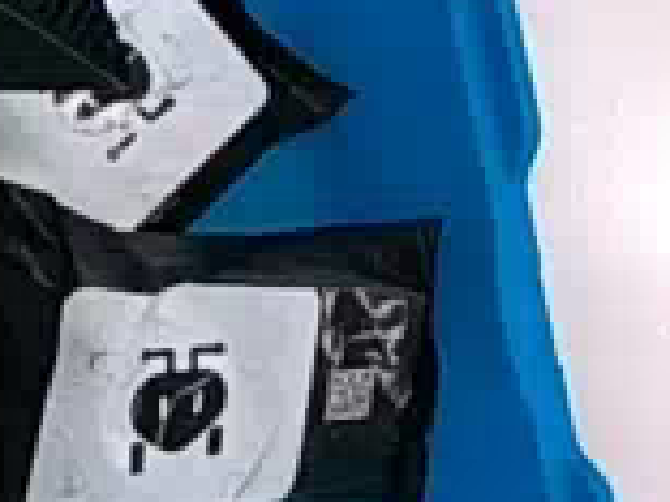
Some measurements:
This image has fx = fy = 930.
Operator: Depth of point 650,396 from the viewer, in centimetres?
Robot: 34.1 cm from the camera.
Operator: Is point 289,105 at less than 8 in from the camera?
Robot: no
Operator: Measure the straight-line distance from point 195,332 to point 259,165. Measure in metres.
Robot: Estimated: 0.081 m.
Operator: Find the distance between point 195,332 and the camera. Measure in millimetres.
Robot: That's 213 mm.
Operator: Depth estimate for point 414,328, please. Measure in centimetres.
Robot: The camera is 24.6 cm from point 414,328.
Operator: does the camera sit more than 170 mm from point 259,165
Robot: yes
